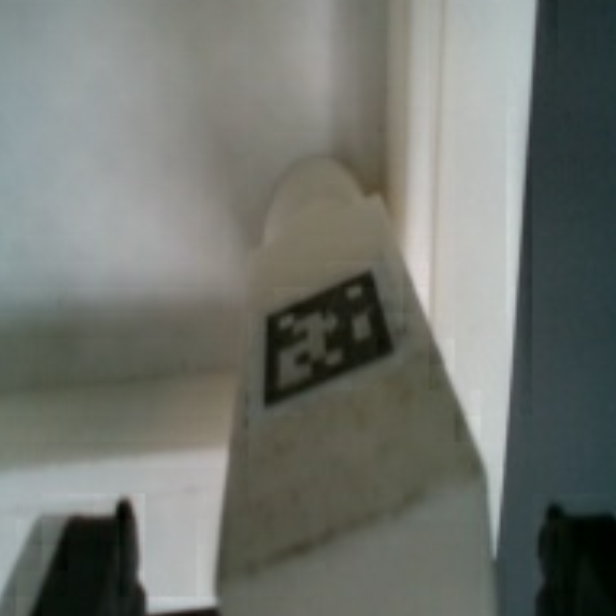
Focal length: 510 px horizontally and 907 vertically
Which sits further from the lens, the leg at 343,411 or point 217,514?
Point 217,514.
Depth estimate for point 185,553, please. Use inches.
~5.2 inches.
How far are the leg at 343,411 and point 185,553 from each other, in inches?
~3.0 inches.
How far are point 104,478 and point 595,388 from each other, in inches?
~5.8 inches.
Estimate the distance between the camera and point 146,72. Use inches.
~5.4 inches.
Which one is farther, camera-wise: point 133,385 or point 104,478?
Point 133,385.
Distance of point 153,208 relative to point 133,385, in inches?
~1.2 inches.
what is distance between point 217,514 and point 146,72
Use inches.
~2.7 inches.
